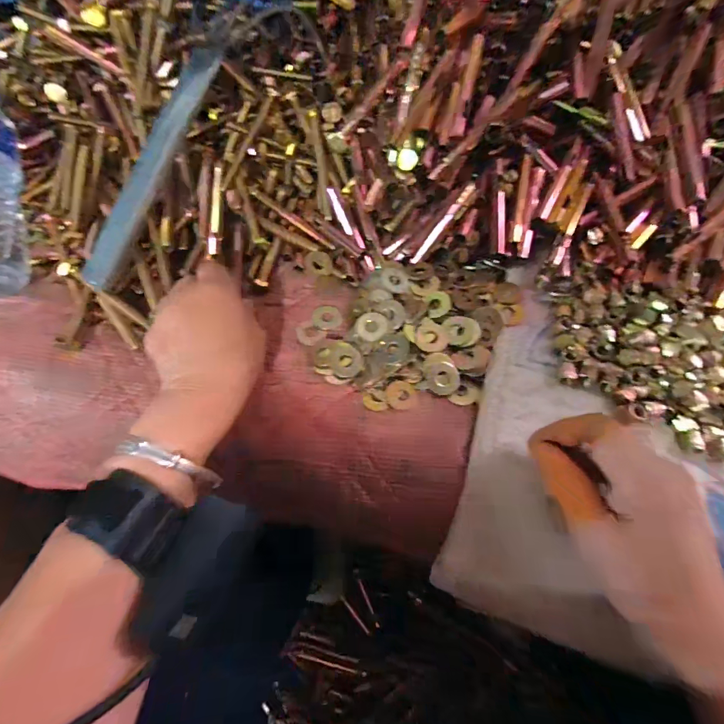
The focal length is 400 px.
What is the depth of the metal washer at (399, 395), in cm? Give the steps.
Opposite edges: (384, 395), (417, 395)
True size ≈ 2.4 cm
Apparent size = 417 - 384 = 33 px
Depth = focal length · true size / apparent size = 400 · 2.4 / 33 = 29.1 cm
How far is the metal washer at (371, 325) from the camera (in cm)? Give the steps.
Opposite edges: (354, 327), (388, 327)
True size ≈ 2.7 cm
Apparent size = 388 - 354 = 34 px
Depth = focal length · true size / apparent size = 400 · 2.7 / 34 = 31.8 cm
